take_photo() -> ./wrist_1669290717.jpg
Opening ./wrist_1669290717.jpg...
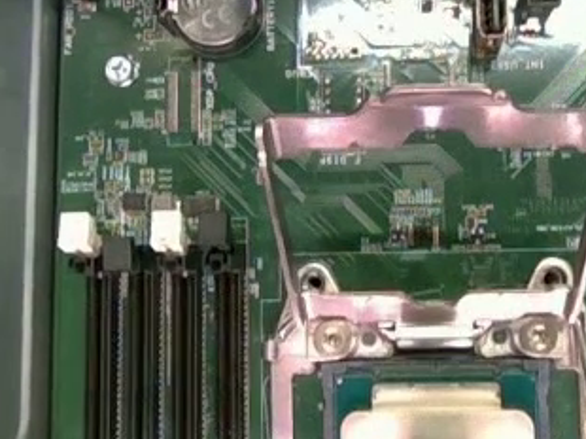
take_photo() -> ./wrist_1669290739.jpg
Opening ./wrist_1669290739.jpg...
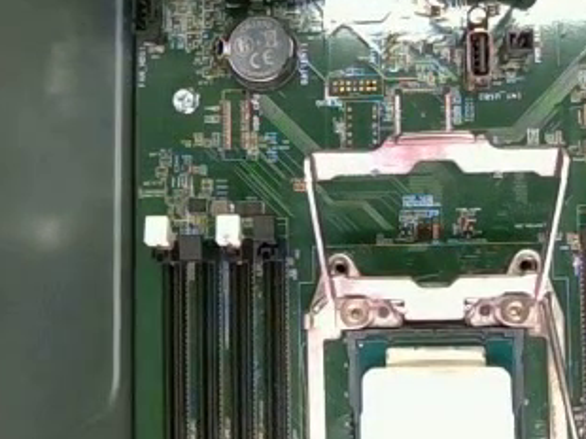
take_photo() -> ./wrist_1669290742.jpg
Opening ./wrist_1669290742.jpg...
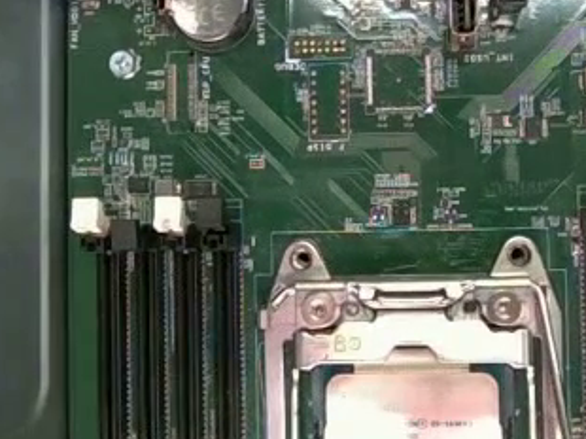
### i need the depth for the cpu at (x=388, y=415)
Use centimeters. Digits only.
18

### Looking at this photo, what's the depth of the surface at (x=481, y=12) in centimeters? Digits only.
19

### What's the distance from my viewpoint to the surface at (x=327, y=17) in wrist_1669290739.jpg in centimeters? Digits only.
23

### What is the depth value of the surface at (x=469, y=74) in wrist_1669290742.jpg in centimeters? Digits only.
19

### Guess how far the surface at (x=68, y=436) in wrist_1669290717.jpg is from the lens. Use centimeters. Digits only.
18

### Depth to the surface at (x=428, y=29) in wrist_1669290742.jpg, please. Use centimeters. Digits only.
19

